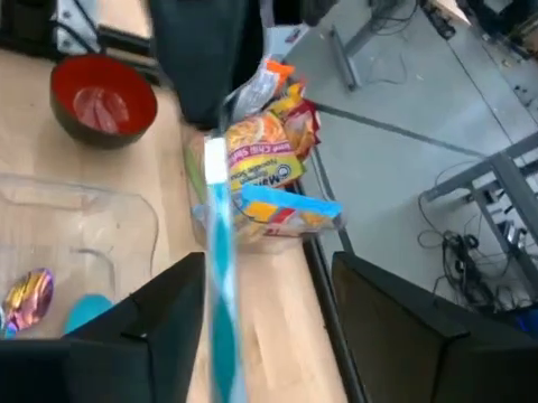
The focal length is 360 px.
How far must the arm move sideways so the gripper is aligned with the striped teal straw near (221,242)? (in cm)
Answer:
left: 1.3 cm
